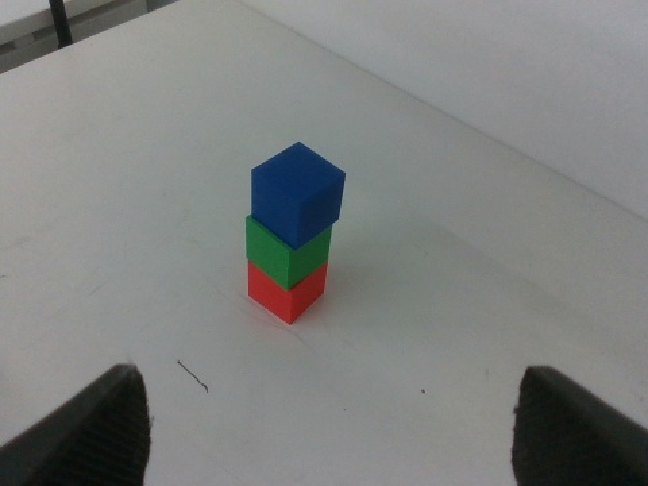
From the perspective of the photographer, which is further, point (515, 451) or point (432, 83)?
point (432, 83)

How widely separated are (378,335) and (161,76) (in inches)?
17.15

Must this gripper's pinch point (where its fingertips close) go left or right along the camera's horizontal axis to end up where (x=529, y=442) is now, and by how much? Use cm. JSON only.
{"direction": "right", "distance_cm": 3.5}

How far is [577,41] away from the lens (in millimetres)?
625

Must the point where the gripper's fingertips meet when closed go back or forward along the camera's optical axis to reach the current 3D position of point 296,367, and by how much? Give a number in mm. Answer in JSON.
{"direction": "forward", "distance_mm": 395}

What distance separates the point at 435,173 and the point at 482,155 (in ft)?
0.23

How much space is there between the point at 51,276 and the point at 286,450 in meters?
0.27

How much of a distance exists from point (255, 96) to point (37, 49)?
1.156 feet

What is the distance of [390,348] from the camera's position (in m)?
0.54

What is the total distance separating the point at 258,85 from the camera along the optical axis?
75.6 cm

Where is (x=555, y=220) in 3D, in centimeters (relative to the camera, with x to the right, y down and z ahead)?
(24.4, -2.4, 65.6)

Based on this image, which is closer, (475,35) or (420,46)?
(475,35)

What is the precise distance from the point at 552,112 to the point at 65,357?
21.82 inches

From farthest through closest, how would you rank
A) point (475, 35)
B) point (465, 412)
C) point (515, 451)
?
point (475, 35), point (465, 412), point (515, 451)

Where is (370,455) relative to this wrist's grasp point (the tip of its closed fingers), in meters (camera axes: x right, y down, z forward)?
(0.033, 0.132, 0.354)

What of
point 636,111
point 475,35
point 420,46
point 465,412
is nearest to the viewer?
point 465,412

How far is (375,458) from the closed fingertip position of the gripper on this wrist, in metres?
0.38

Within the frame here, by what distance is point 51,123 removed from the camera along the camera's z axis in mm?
684

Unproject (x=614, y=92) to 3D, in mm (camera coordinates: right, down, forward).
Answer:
(292, -151, 627)

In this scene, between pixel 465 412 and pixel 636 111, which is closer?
pixel 465 412

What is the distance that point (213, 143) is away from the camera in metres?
0.68

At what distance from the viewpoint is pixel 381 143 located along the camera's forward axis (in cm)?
70.7

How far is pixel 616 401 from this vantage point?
1.727 ft

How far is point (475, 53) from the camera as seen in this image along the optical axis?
709mm

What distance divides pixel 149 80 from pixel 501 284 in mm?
478

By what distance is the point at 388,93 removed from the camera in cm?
77.1

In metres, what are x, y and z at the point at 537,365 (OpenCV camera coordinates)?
(0.186, 0.106, 0.542)
